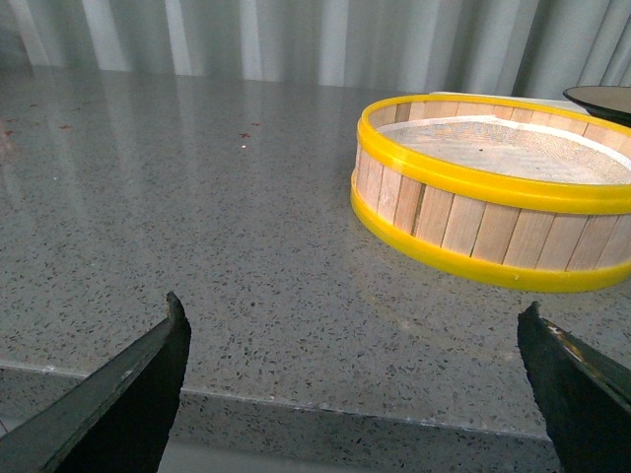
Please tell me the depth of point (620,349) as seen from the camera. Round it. 0.19 metres
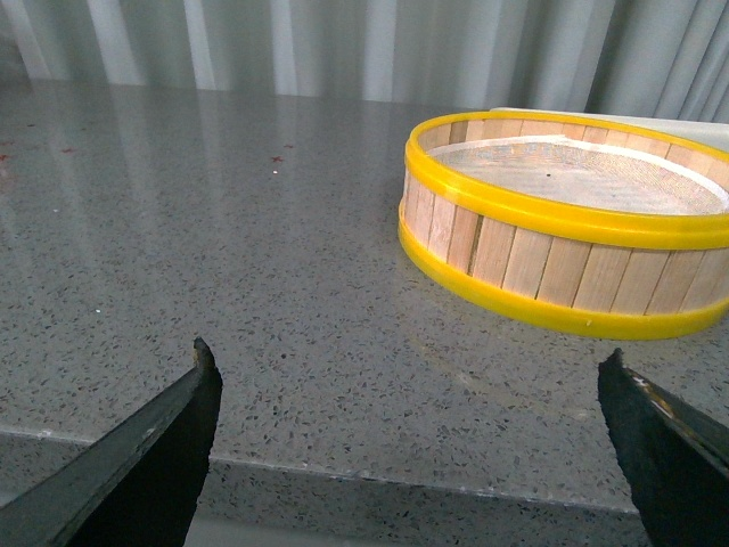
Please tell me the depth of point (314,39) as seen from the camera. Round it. 0.72 metres
